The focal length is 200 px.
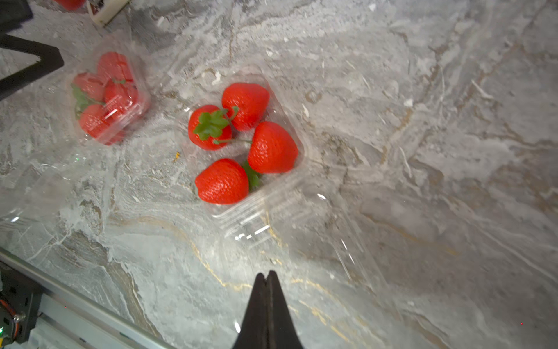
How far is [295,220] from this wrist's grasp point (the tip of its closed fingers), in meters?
0.085

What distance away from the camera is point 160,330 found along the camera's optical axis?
20.7cm

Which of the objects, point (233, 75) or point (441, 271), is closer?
point (441, 271)

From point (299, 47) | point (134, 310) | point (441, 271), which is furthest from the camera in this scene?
point (134, 310)

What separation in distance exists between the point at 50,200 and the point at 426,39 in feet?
1.586

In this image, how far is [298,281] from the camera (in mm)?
171

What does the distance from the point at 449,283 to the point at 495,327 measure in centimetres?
3.2

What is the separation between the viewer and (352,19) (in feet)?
0.582

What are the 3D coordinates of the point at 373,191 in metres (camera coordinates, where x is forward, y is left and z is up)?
(0.159, -0.087, -0.015)

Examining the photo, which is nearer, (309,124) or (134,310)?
(309,124)

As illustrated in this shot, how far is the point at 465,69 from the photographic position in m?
0.148

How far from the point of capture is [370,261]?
0.155 metres

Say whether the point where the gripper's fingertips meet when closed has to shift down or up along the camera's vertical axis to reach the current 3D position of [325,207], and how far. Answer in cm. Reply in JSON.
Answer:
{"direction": "up", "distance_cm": 2.2}

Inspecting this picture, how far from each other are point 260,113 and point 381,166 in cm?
11.0

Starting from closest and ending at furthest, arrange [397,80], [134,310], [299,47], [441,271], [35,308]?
[441,271] → [397,80] → [299,47] → [134,310] → [35,308]

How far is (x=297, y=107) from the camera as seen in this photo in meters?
0.185

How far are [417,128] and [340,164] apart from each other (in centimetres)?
6.3

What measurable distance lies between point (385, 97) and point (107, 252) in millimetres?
340

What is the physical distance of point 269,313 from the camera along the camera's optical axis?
2.80 inches

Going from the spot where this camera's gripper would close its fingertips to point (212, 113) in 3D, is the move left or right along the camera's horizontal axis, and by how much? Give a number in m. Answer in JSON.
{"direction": "left", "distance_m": 0.048}

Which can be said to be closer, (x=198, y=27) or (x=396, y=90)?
(x=396, y=90)

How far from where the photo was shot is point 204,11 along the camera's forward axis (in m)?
0.230

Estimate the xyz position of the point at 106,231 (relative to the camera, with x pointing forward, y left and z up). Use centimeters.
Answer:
(24.4, 20.2, -6.9)

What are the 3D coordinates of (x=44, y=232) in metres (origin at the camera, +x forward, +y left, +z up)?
(0.280, 0.320, -0.081)

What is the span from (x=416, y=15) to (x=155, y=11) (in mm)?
296

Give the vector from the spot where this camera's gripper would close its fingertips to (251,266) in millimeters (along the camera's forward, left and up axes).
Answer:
(89, 16, -32)

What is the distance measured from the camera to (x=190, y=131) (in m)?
0.182
